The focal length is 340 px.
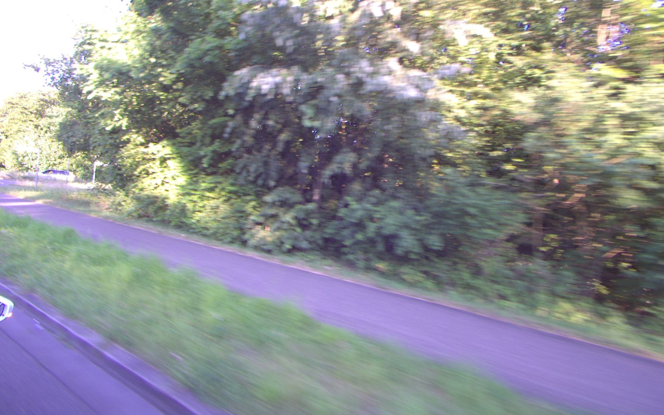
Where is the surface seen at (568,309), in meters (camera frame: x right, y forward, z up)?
(4.15, 6.02, -1.57)

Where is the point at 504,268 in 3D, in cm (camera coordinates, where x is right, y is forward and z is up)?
(345, 691, -100)

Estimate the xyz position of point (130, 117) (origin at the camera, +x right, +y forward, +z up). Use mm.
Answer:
(-7225, 12150, 3421)

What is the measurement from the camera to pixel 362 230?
7.84m

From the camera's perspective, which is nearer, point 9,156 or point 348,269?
point 348,269

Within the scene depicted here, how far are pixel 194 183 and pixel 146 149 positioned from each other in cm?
243

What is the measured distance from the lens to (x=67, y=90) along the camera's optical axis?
1671 centimetres

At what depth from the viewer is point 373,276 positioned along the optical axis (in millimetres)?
7499

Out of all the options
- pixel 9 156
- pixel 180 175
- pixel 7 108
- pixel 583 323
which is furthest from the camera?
pixel 7 108

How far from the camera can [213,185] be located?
10.0 meters

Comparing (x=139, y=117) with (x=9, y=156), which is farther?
(x=9, y=156)

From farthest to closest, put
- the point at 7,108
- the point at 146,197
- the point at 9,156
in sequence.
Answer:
the point at 7,108 > the point at 9,156 > the point at 146,197

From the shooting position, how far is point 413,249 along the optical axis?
270 inches

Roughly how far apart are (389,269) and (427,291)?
2.87ft

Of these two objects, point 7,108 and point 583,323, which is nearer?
point 583,323

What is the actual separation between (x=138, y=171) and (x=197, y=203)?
338 centimetres

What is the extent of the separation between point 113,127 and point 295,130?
7.66 meters

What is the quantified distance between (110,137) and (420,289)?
41.7 feet

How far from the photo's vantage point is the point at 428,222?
7.13 metres

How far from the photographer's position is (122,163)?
13627mm

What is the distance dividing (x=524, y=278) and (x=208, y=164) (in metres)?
9.04

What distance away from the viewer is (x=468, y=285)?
679cm

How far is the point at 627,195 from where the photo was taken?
5437 mm
